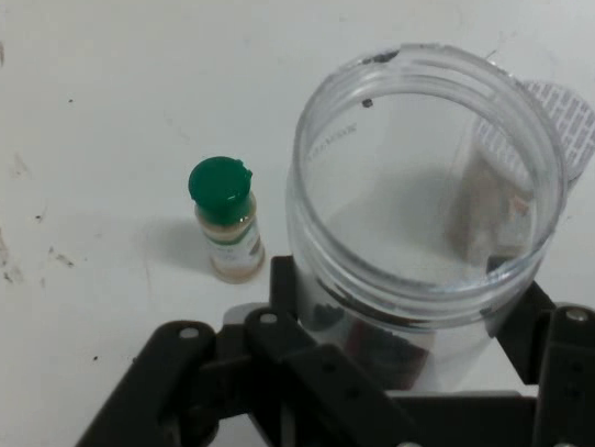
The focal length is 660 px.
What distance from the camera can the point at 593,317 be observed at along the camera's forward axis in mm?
153

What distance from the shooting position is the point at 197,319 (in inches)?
17.72

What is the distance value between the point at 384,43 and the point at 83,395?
1.195ft

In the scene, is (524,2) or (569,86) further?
(524,2)

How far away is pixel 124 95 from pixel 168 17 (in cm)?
9.3

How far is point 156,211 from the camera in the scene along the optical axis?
0.49 m

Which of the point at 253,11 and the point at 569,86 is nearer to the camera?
the point at 569,86

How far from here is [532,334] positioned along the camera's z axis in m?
0.16

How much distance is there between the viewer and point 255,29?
1.907 ft

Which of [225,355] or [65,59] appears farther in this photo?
[65,59]

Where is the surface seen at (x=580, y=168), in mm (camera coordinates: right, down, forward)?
(153, -30, 364)

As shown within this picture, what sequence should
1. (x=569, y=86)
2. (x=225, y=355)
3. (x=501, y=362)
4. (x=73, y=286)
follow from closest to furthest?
(x=225, y=355)
(x=501, y=362)
(x=73, y=286)
(x=569, y=86)

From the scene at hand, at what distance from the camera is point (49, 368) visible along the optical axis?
17.22 inches

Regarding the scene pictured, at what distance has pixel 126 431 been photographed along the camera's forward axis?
108 mm

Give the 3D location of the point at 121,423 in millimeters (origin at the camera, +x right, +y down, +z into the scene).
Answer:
(-29, 33, 110)

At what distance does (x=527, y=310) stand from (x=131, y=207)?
1.242 feet

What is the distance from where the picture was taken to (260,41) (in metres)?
0.57

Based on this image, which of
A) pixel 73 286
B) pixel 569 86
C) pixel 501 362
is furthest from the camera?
pixel 569 86

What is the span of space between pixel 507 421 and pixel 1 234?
1.492 ft

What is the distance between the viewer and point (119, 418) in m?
0.11

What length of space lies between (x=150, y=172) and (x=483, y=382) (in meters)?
0.28

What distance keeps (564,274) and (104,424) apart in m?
0.40

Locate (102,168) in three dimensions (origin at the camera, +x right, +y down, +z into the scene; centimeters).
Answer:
(-15.2, -4.3, 51.5)
